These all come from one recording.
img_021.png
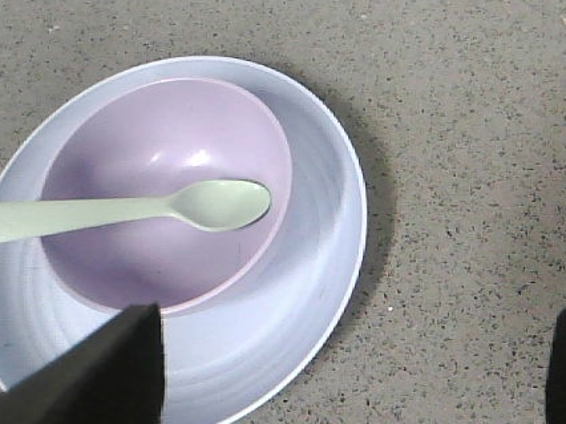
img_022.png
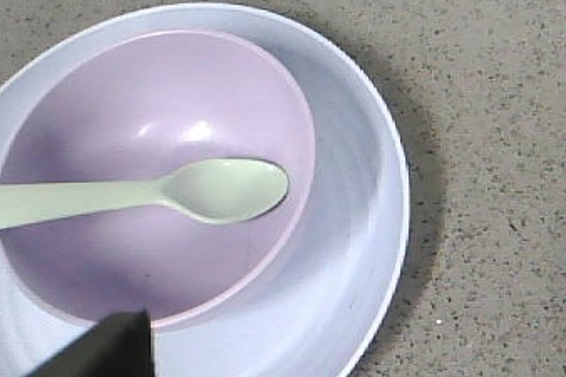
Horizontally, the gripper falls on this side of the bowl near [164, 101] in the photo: right
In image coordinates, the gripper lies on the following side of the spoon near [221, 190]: right.
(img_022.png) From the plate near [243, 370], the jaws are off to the right as seen in the photo.
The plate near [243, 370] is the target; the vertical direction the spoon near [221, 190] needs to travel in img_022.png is down.
